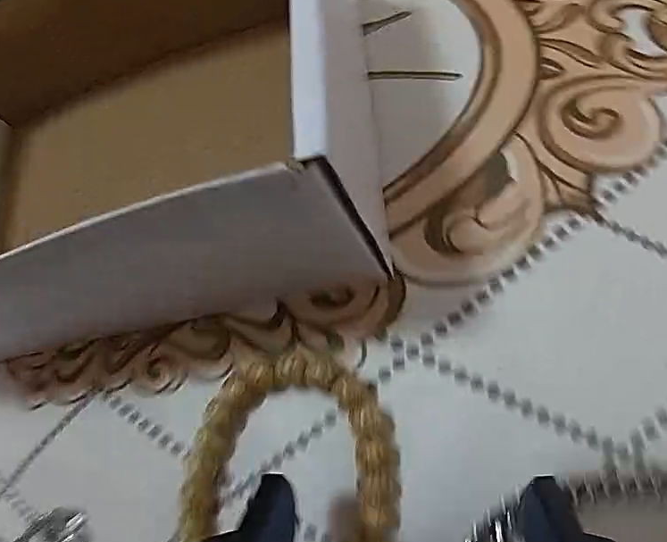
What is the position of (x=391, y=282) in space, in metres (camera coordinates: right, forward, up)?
(0.016, 0.152, -0.003)

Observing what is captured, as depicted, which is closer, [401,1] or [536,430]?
[536,430]

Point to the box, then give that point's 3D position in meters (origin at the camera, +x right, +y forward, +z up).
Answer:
[126,161], at (-0.078, 0.195, 0.043)

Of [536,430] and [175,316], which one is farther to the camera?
[175,316]

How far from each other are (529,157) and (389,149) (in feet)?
0.139

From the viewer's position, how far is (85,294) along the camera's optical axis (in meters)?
0.133

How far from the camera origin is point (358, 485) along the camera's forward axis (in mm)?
137

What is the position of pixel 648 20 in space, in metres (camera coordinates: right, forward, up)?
(0.106, 0.158, 0.094)

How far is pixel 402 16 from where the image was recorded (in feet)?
0.603

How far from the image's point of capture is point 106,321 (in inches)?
6.25

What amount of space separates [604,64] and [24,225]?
0.739ft

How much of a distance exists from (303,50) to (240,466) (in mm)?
110

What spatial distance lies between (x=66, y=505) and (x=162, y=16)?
178mm

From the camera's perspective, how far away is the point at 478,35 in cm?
17.3

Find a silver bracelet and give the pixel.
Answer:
(644, 527)

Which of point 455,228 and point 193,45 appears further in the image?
point 193,45

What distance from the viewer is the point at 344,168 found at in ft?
0.343

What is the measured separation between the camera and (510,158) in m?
0.155

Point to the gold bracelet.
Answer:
(304, 482)

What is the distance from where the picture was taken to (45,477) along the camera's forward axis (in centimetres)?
16.7
